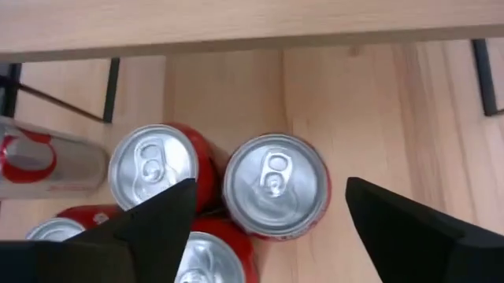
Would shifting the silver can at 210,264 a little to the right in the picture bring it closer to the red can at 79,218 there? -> no
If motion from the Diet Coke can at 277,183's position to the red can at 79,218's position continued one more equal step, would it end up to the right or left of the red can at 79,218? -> left
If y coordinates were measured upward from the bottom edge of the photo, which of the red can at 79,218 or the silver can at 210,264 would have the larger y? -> the red can
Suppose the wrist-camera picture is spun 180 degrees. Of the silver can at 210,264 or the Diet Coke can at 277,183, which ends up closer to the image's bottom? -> the Diet Coke can
